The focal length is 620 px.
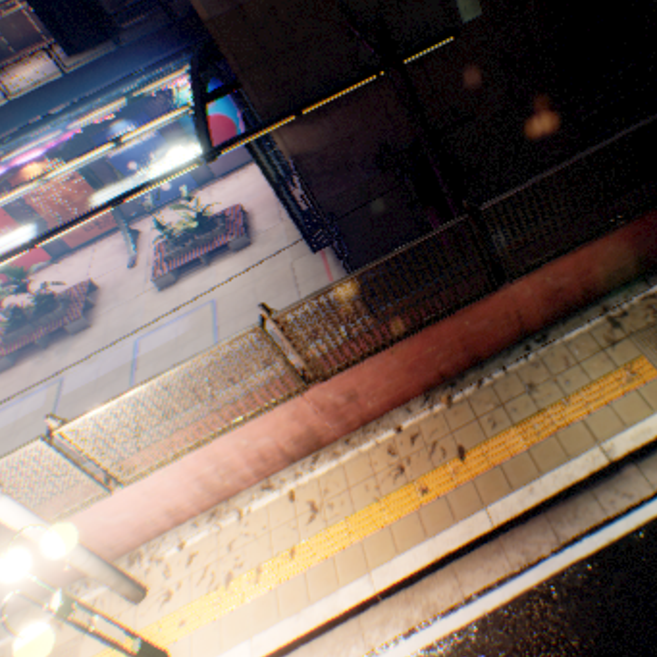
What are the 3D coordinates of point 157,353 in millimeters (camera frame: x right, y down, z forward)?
(-5666, 669, 22722)

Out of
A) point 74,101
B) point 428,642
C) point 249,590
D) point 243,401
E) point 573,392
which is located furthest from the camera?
point 74,101

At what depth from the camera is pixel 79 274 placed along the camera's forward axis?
29744mm

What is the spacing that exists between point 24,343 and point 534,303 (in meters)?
23.3

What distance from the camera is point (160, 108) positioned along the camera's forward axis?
2776 centimetres

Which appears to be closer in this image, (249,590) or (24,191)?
(249,590)

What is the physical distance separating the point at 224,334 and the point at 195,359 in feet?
48.8

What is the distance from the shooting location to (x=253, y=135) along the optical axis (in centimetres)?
1511

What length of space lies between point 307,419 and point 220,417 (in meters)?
1.05

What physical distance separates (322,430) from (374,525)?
135 cm

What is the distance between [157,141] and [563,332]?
985 inches

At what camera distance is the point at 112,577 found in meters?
7.87

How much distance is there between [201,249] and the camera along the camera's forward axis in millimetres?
25135

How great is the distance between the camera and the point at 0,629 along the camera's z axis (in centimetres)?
900

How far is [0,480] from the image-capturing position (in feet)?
22.6

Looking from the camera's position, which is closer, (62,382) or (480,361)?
(480,361)

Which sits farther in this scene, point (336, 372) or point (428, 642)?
point (336, 372)

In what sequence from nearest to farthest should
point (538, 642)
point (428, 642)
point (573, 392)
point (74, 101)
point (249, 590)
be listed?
point (538, 642) < point (428, 642) < point (573, 392) < point (249, 590) < point (74, 101)

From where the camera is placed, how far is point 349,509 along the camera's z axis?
7610 mm

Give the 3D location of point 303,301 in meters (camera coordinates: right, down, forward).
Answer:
(-0.24, -0.31, 6.74)

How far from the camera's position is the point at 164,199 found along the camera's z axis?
30444 mm

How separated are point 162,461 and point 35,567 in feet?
6.88

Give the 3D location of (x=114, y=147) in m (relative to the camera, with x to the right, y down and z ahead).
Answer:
(-6.00, -5.22, 18.11)
